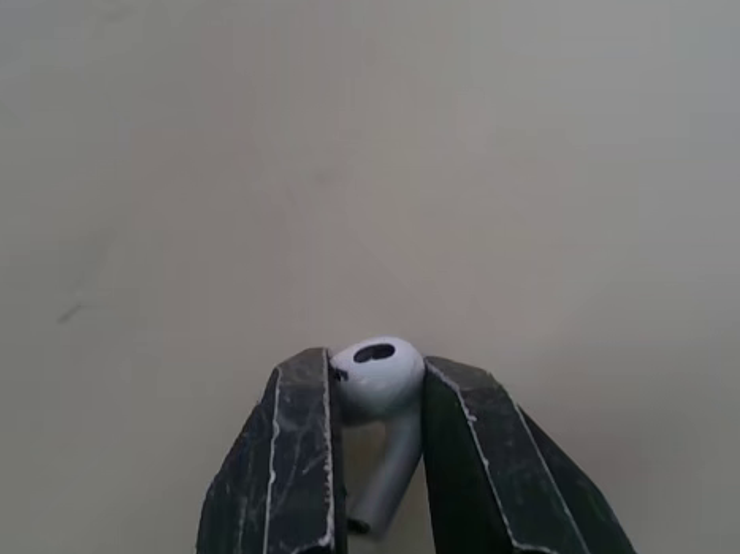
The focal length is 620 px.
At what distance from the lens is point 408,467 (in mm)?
92

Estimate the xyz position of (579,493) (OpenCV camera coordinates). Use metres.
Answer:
(0.022, 0.023, 0.065)

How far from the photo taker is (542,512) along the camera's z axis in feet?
0.203

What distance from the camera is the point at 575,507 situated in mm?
63

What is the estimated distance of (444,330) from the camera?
115 millimetres

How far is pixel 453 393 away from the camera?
8.1 cm

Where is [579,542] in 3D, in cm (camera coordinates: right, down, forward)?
(2.0, 2.6, 6.0)

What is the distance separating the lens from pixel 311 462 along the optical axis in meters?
0.064

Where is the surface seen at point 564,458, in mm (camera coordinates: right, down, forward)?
(22, 20, 69)

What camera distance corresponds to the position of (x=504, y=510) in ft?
0.203

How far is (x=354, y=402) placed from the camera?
0.090 m

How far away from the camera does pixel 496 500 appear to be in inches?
2.48
